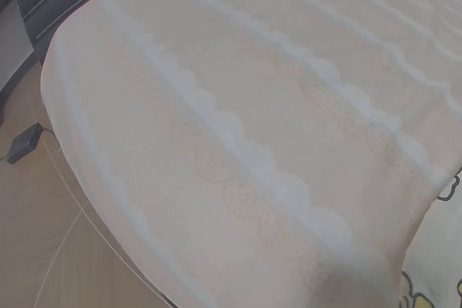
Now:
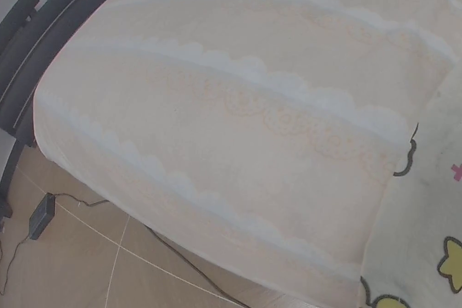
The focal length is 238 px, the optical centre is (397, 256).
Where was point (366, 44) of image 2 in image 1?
[343, 135]
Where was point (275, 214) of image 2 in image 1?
[214, 286]
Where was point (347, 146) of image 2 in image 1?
[290, 247]
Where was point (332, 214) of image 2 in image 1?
[263, 305]
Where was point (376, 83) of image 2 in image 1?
[337, 184]
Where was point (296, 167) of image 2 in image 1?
[240, 253]
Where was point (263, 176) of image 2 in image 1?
[210, 249]
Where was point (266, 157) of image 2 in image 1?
[216, 233]
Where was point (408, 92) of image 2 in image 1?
[364, 201]
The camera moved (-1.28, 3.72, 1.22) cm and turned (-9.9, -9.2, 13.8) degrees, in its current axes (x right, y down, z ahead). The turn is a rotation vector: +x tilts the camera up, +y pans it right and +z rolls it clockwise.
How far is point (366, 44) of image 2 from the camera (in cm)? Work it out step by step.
In image 1: (343, 135)
Lens distortion: too large to triangulate
Depth ~ 11.0 cm
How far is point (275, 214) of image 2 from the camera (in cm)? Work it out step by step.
In image 1: (214, 286)
Lens distortion: too large to triangulate
Depth ~ 10.9 cm
